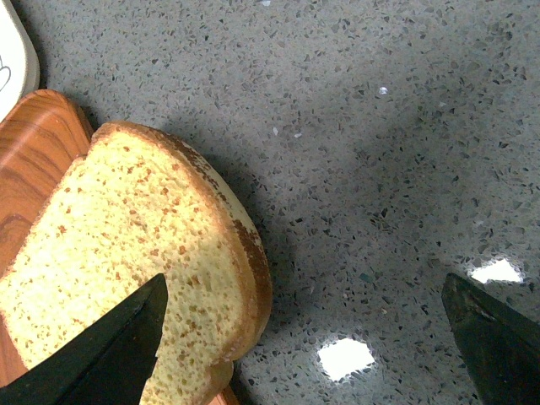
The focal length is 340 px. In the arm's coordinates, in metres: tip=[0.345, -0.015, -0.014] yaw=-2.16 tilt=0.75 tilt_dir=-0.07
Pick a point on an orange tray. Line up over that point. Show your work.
Orange tray: pixel (45, 131)
Spot straight below the gripper: (325, 273)
Offset right in the image ≈ -0.160 m
Offset up in the image ≈ 0.072 m
Image right, in the arm's axes = (cos(yaw), sin(yaw)) = (cos(-2.16), sin(-2.16)) = (-0.556, -0.831)
Image up, in the arm's axes = (-sin(yaw), cos(yaw)) = (0.831, -0.556)
Move = offset right · image right + offset up · image up = -0.160 · (-0.556, -0.831) + 0.072 · (0.831, -0.556) = (0.149, 0.093) m
Goal = tip + move = (0.345, -0.015) + (0.149, 0.093) = (0.494, 0.078) m
Length of the move = √(0.149² + 0.093²) = 0.176 m
Already lined up (within 0.02 m)? 0.176 ≥ 0.02, so no
